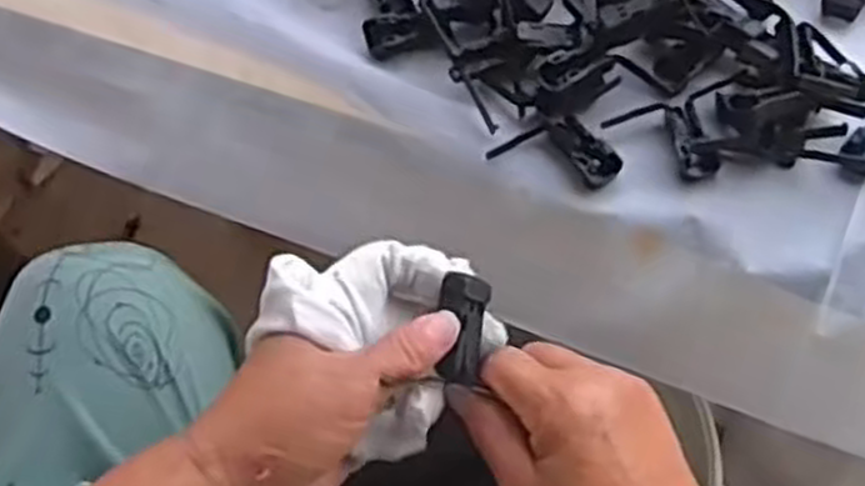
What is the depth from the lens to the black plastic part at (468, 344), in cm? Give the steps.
Opposite edges: (467, 273), (456, 384)
Real size across the view ≈ 4.9 cm
Size in pixels = √((467 − 456)² + (384 − 273)²) = 112 px
Focal length ≈ 970 px
Depth = focal length × real size ÷ size in pixels = 970 × 4.9 ÷ 112 = 42.4 cm
